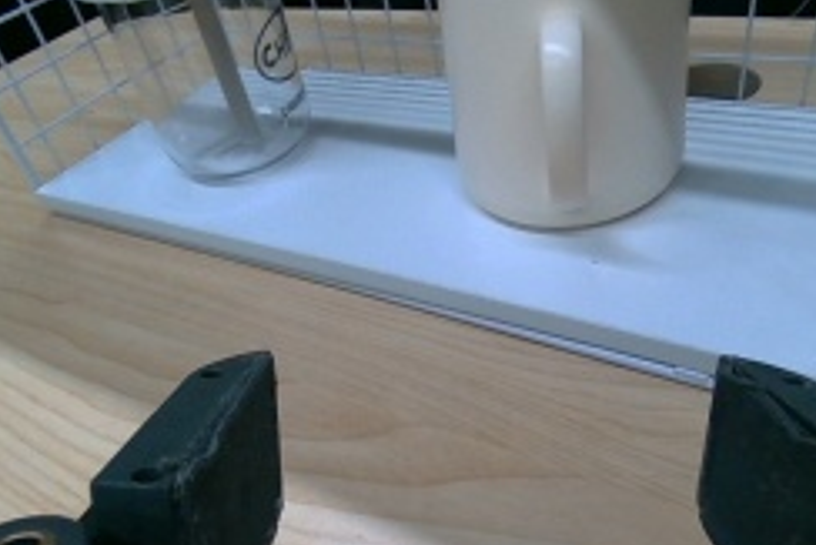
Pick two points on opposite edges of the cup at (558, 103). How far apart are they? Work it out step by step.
True span ≈ 7.6 cm
Edge pixels: (456, 103), (683, 103)
Span in the image = 683 - 456 = 227 px
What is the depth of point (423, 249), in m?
0.270
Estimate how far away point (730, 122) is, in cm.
29.5
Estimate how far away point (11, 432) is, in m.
0.265
